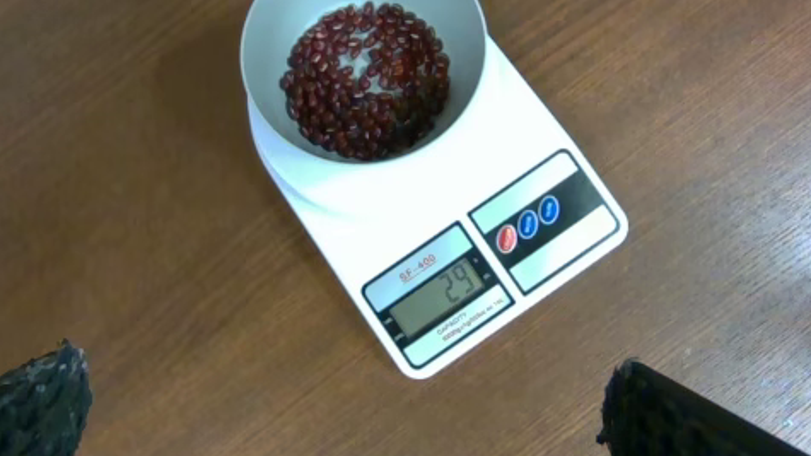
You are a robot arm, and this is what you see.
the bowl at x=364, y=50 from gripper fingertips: 244 mm
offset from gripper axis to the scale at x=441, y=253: 48 mm to the right; 95 mm down
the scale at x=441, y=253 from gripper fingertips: 220 mm
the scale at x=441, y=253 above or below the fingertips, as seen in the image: above
